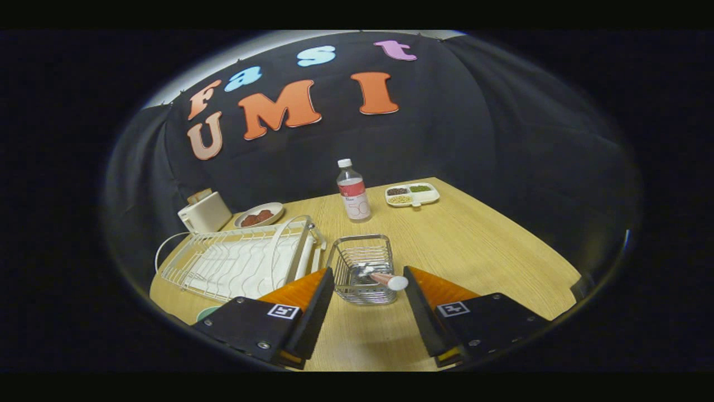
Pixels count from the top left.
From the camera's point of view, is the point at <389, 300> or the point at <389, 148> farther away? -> The point at <389, 148>.
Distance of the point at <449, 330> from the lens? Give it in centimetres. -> About 5.4 cm.
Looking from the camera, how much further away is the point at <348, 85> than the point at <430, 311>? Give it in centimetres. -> About 49.6 cm.
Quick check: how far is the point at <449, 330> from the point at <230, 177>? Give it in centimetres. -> About 99.1 cm.
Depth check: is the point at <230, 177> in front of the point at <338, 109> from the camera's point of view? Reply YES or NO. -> NO.
